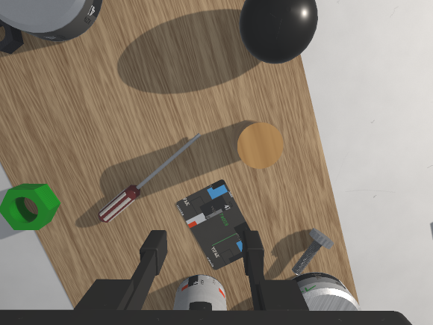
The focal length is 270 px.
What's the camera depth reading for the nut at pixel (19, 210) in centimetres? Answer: 25.8 cm
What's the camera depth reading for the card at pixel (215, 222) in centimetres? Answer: 27.6 cm
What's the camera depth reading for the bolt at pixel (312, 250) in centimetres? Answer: 27.0 cm
